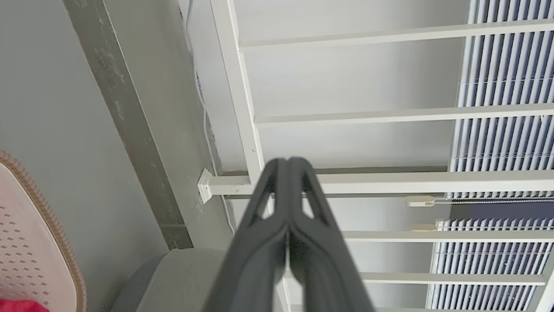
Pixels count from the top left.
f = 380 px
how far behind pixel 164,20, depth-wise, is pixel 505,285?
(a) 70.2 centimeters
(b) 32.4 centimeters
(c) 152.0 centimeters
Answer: b
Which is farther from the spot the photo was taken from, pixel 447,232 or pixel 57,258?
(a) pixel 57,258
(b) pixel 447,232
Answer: b
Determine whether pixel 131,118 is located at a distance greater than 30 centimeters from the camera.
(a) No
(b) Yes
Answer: b
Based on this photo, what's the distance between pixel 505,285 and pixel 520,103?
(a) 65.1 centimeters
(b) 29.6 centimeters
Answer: a
